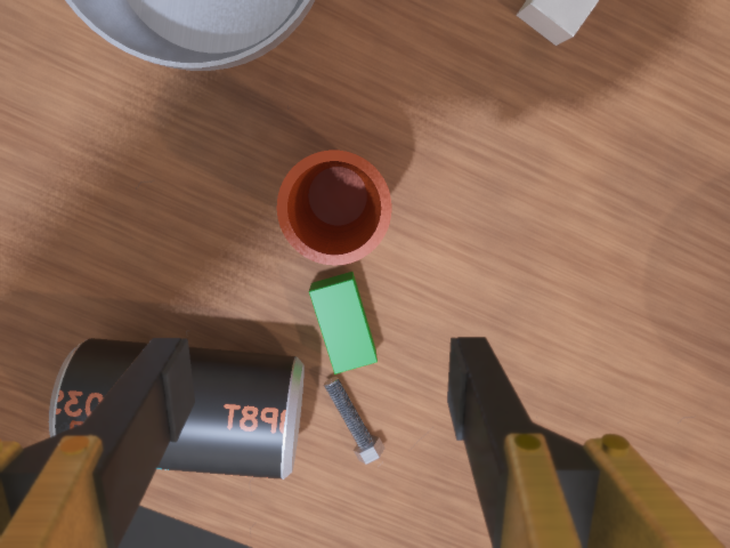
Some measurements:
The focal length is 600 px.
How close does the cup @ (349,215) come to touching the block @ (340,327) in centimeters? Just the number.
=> 2.1
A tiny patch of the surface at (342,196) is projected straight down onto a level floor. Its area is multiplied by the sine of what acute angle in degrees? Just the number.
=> 90
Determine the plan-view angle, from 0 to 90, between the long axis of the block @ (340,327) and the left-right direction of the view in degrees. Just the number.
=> 74
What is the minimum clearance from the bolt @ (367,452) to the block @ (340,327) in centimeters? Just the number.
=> 0.8
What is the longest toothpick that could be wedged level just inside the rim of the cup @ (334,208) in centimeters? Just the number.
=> 4.2
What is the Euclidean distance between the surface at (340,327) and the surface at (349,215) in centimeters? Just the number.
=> 6.3
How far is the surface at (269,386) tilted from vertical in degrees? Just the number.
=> 39
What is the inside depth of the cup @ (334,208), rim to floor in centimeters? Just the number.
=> 7.4
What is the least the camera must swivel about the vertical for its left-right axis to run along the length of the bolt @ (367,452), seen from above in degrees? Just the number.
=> 62
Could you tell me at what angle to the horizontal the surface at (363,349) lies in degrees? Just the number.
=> 0
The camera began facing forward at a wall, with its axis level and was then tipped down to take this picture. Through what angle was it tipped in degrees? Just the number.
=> 78
